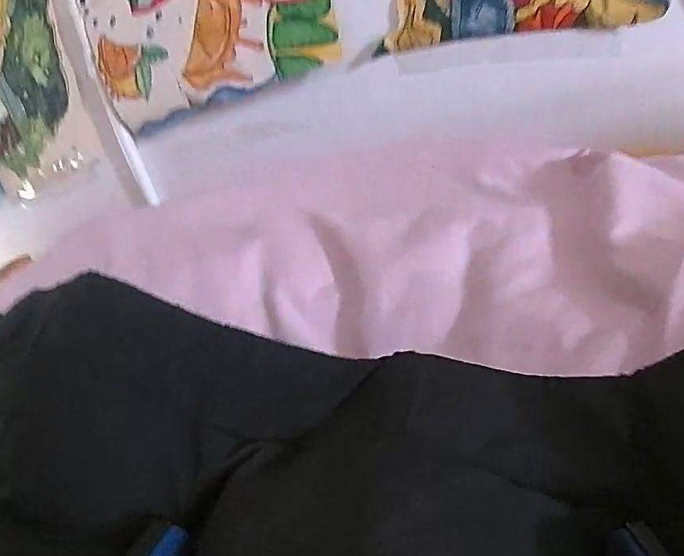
From where the camera sits, does pixel (x=114, y=230) lie nearer than pixel (x=187, y=183)? Return JSON.
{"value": true}
Say whether pixel (x=259, y=260) is located less than 20 inches from the camera that shot this. Return JSON.
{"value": true}
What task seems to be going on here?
The gripper seems to be handling pieces of cloth, perhaps to fold or move them.
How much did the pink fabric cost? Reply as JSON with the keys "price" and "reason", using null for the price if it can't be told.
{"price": null, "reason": "The price can't be told from the photo."}
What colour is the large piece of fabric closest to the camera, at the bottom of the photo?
Black
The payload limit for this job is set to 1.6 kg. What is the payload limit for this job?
1.6 kg
Find the distance between pixel (x=172, y=240) and the camera. [inches] Return JSON.
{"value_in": 13.9}
Who's closer to the camera, pixel (x=373, y=36) or the pink sheet at pixel (x=570, y=256)? Return JSON.
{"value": "pink sheet at pixel (x=570, y=256)"}
